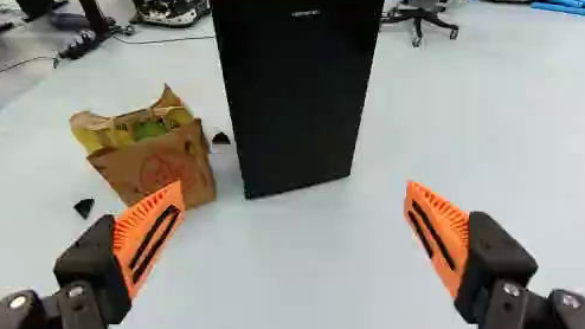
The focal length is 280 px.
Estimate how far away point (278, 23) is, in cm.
71.3
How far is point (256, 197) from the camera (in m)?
1.145
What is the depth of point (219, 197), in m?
1.161
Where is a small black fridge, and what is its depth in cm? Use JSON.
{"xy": [296, 75], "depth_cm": 82.6}
